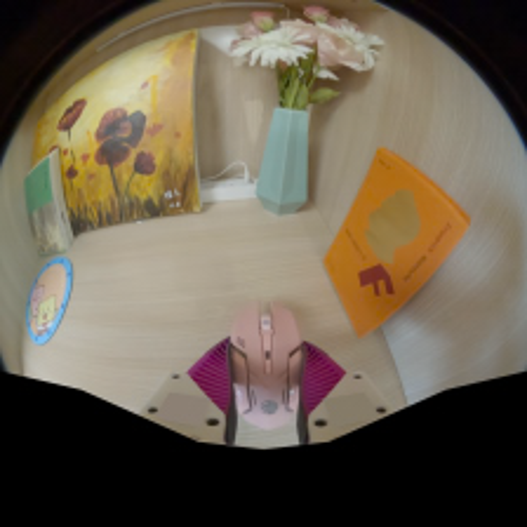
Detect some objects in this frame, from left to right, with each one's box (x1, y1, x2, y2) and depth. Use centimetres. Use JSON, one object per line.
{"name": "white power strip", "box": [200, 179, 256, 202], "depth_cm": 39.4}
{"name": "teal vase", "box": [256, 108, 308, 214], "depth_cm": 30.3}
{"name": "orange book", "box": [325, 148, 471, 336], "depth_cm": 16.0}

